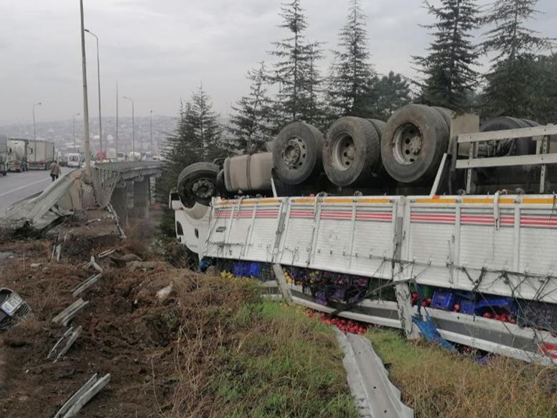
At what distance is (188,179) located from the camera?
1269 centimetres

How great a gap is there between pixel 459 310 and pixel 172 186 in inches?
1115

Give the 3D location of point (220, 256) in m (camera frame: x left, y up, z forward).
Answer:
(1.10, -0.90, 10.48)

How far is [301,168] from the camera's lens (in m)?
9.04

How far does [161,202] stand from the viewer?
38.3 meters

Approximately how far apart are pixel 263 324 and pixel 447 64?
17461 millimetres

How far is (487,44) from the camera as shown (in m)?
20.1

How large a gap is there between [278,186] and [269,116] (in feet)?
61.4

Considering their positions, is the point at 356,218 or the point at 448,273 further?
the point at 356,218

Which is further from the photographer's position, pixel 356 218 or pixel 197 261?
pixel 197 261

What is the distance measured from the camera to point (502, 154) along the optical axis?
6728 mm

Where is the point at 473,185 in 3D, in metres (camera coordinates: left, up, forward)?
(-2.35, 0.28, 6.51)

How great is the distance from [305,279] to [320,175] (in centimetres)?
183

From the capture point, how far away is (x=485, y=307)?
592 centimetres

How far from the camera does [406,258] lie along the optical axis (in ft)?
21.9

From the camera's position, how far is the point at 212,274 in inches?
392

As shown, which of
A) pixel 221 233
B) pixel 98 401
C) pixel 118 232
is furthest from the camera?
pixel 118 232

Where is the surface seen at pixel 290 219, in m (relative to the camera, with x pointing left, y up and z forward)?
(-0.19, -0.17, 8.82)

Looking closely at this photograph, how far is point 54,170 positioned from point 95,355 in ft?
84.6

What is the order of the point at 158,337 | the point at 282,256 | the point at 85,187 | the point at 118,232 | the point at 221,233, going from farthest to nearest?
the point at 85,187 → the point at 118,232 → the point at 221,233 → the point at 282,256 → the point at 158,337

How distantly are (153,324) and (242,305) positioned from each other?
1.31 m

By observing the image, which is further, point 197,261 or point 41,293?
point 197,261

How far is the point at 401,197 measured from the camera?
6876 mm
